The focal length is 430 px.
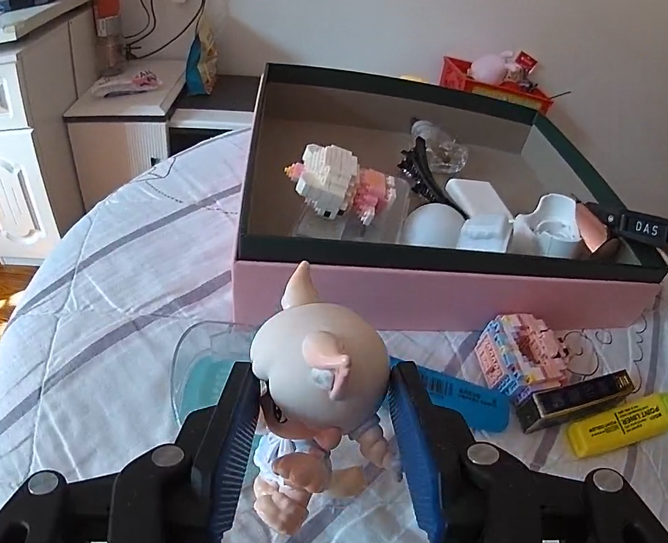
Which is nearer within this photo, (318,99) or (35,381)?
(35,381)

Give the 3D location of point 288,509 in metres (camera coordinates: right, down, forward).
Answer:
(-0.013, 0.071, 0.114)

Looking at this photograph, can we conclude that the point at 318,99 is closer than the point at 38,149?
Yes

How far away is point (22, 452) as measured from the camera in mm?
142

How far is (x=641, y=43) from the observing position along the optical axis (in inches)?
46.87

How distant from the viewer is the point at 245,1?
1.100m

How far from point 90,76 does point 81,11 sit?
8.15 inches

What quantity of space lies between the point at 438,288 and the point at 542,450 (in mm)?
104

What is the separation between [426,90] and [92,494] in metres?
0.396

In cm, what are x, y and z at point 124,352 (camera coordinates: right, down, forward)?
(-10.3, 4.1, 19.1)

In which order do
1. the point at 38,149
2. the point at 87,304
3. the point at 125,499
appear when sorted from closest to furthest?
the point at 125,499 → the point at 87,304 → the point at 38,149

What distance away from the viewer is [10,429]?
147 mm

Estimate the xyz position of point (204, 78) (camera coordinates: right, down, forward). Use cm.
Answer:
(-36.8, -55.1, 110.0)

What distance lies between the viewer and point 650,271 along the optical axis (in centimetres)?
22.8

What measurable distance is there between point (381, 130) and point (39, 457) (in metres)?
0.376

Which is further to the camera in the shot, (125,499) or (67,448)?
(67,448)

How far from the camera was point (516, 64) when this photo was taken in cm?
127.9

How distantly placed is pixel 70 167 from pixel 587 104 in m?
1.833

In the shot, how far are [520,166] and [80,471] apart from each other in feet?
1.442

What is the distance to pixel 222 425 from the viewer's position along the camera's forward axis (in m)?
0.086

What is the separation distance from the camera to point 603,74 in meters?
1.300

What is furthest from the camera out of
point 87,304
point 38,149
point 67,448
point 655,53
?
point 655,53

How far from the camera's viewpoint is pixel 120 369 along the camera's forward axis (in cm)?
18.4
